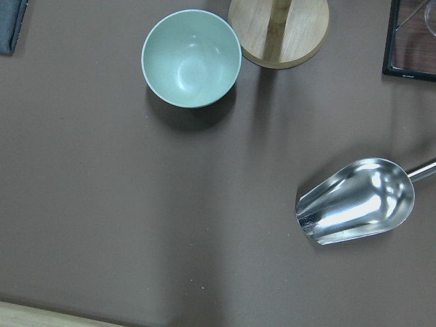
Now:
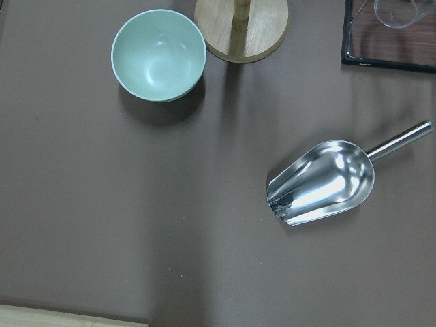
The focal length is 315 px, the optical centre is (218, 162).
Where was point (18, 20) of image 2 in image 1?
[45, 14]
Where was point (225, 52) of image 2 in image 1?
[259, 56]
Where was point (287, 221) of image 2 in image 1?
[317, 239]
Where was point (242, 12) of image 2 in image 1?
[280, 15]
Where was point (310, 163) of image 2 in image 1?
[344, 180]
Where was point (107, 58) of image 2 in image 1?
[136, 58]
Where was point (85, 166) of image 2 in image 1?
[109, 169]
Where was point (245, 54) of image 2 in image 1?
[281, 60]
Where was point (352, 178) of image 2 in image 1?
[389, 198]
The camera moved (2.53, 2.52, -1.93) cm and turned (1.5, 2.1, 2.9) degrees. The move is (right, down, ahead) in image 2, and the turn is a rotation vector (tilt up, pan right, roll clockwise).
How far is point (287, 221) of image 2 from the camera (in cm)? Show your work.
Match in image 1: (317, 239)
Lens distortion: small
Corrected for the turn = (317, 239) rotated by (-1.5, -2.1, -2.9) degrees = (309, 242)
Shift in x = 309 - 287 = 22 px
Pixels from centre = 309 - 218 = 91 px
Depth = (focal length * move right - pixels from centre * move ahead) / shift = (315 * 2.53 - 91 * (-1.93)) / 22 = (796.95 - (-175.63)) / 22 = 972.58 / 22 = 44.2 cm
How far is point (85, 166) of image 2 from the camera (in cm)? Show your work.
Match in image 1: (109, 169)
Lens distortion: small
Corrected for the turn = (109, 169) rotated by (-1.5, -2.1, -2.9) degrees = (96, 183)
Shift in y = 183 - 166 = 17 px
Pixels from centre = 183 - 162 = 21 px
Depth = (focal length * move down - pixels from centre * move ahead) / shift = (315 * 2.52 - 21 * (-1.93)) / 17 = (793.8 - (-40.53)) / 17 = 834.33 / 17 = 49.1 cm
